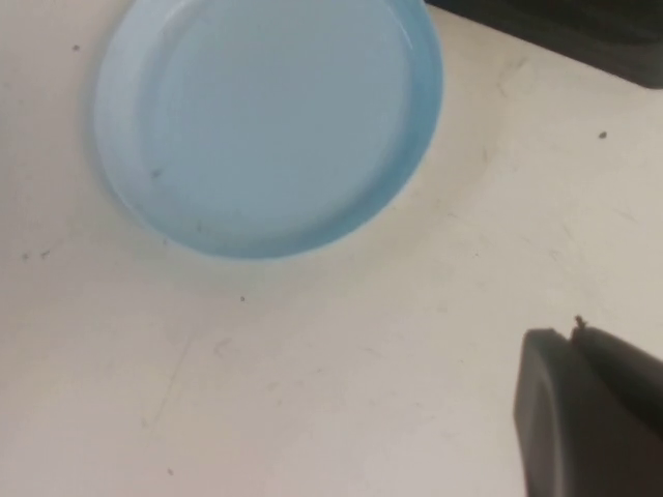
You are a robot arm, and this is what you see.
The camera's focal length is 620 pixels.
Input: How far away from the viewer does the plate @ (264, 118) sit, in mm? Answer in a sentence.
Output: As far as I can tell, the plate @ (264, 118) is 361 millimetres from the camera.
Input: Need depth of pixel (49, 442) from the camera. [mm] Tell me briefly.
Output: The z-distance from the camera to pixel (49, 442) is 340 millimetres.
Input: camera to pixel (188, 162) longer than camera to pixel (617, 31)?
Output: Yes
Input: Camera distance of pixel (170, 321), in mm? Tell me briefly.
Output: The camera is separated from pixel (170, 321) by 344 millimetres.
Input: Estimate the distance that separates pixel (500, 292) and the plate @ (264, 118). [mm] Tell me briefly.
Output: distance from pixel (500, 292) to the plate @ (264, 118) is roughly 163 millimetres
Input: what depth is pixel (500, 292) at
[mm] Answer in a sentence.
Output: Seen from the camera, pixel (500, 292) lies at a depth of 319 millimetres.
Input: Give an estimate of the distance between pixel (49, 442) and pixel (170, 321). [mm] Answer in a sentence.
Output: Measured point to point, pixel (49, 442) and pixel (170, 321) are 91 millimetres apart.
